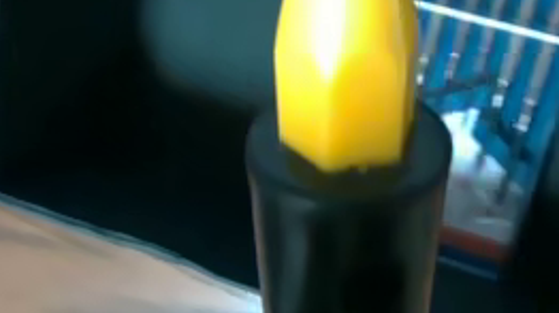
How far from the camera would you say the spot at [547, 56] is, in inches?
Approx. 9.1in
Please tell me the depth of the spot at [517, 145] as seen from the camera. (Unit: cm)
Approx. 24.0cm
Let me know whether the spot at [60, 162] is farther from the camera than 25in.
Nope
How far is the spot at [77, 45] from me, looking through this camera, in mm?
Approx. 267mm
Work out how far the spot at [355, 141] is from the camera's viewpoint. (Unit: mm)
Approx. 63mm
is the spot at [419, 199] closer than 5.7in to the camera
Yep
